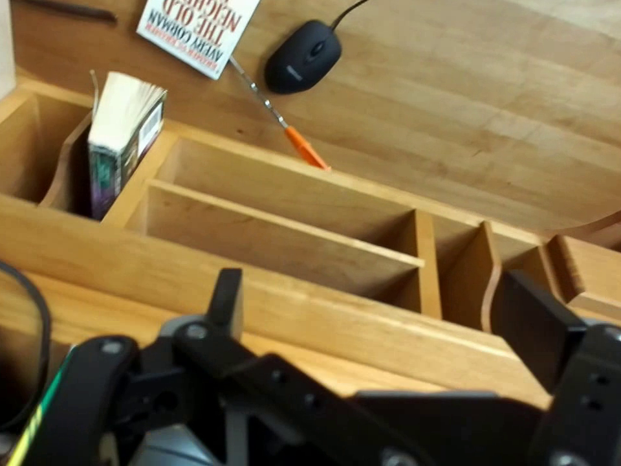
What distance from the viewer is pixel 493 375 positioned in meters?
0.329

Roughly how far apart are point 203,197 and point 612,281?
0.414 metres

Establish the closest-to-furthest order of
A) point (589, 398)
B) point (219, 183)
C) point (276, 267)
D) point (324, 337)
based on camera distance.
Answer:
point (589, 398) < point (324, 337) < point (276, 267) < point (219, 183)

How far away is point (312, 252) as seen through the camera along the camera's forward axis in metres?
0.456

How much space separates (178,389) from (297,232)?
1.093 feet

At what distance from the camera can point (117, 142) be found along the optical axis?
1.235 feet

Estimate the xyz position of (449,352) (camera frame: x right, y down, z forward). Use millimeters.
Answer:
(92, 79, 322)

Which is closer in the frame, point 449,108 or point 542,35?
point 542,35

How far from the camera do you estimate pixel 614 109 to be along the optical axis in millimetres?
587

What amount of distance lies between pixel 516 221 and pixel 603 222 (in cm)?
11.1

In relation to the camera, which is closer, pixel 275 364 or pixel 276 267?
pixel 275 364

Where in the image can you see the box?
(32,421)

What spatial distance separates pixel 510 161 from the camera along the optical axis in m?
0.652

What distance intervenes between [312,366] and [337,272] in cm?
17.1

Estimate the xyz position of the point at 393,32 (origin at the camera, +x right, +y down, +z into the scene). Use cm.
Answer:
(9.3, -22.7, 54.6)

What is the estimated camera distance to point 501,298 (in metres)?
0.161

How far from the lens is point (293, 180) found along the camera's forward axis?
50.5 centimetres

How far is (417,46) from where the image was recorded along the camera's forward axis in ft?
1.822
